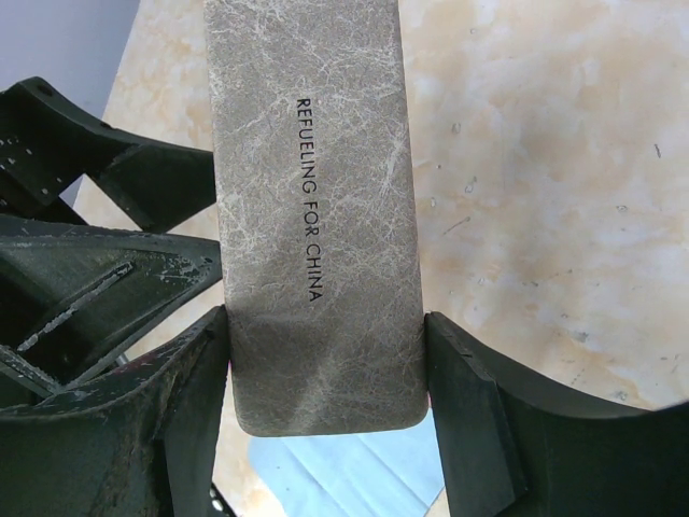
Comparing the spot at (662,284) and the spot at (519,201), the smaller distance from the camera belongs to the spot at (662,284).
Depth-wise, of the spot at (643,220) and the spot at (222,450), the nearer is the spot at (643,220).
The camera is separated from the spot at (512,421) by 2.8 inches.
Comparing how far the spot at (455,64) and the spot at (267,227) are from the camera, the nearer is the spot at (267,227).
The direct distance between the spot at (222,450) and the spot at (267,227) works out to 11.5 inches.
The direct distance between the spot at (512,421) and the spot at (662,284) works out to 6.7 inches.
